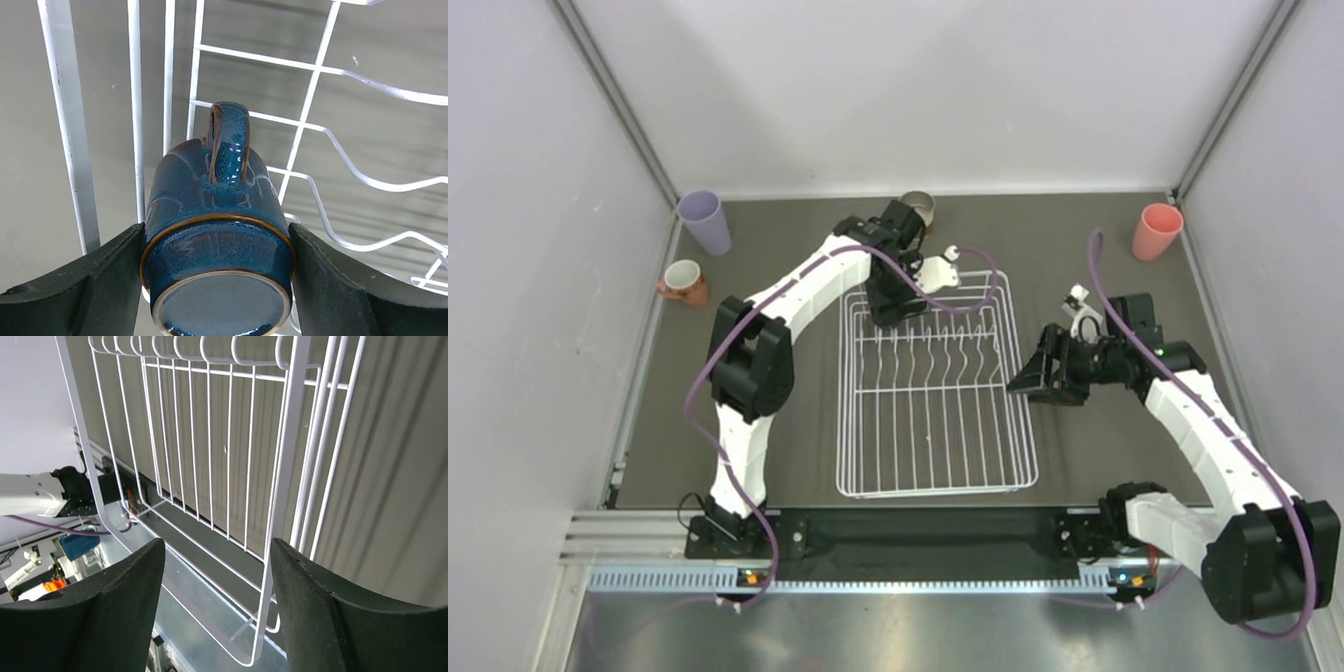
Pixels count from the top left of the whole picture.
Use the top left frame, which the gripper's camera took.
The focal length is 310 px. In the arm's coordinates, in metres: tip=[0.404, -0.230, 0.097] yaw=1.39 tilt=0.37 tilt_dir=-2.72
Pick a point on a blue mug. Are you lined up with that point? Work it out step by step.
Blue mug: at (215, 231)
Going straight down, the gripper lands at: (217, 231)
Error right in the image ≈ 0.007 m
Error up in the image ≈ 0.027 m
Image right, in the arm's axes = (cos(yaw), sin(yaw)) = (cos(1.39), sin(1.39)) = (0.180, 0.984)
Image up, in the arm's axes = (-sin(yaw), cos(yaw)) = (-0.984, 0.180)
Move = error right × image right + error up × image up = 0.007 × (0.180, 0.984) + 0.027 × (-0.984, 0.180) = (-0.025, 0.012) m
Target = tip + move = (0.404, -0.230) + (-0.025, 0.012) = (0.379, -0.218) m
Distance to move = √((-0.025)² + 0.012²) = 0.028 m
Lined up (within 0.02 m)? 0.028 ≥ 0.02, so no
